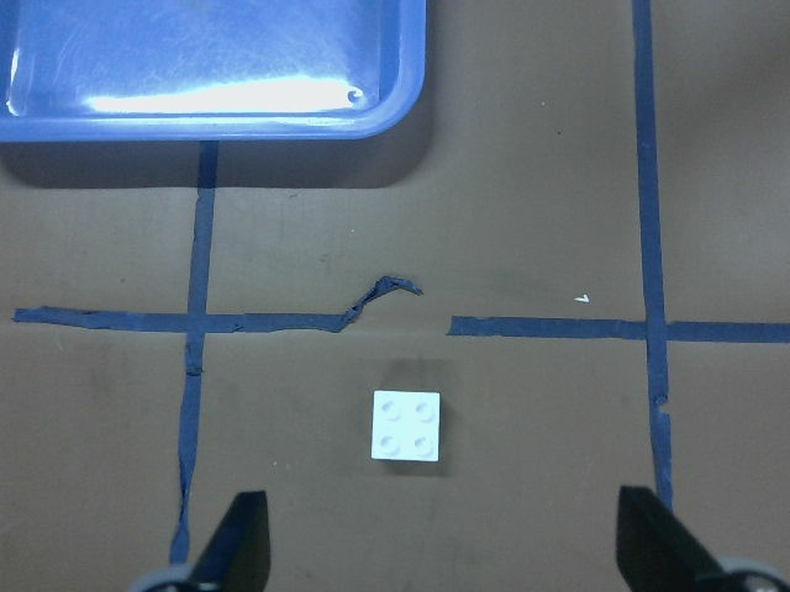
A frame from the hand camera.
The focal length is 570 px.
does the block fall within 20 centimetres of gripper tips
Reply YES or NO. YES
is the gripper right of the blue tray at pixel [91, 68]
Reply YES or NO. YES
Report the distance the blue tray lies ahead of the fingertips along the gripper's heading. Answer in cm. Roughly is fine. Don't use digits. nineteen centimetres
